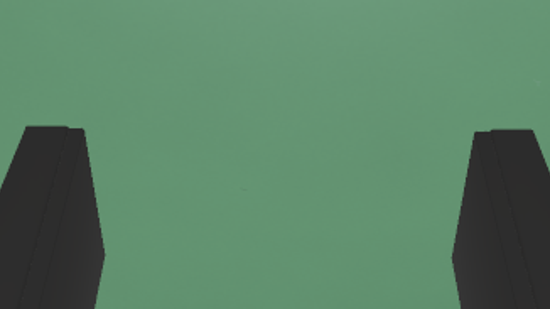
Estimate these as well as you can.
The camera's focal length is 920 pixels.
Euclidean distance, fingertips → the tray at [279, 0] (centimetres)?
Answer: 3.7
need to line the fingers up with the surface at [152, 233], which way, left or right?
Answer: left
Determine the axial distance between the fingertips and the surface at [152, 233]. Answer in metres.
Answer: 0.041
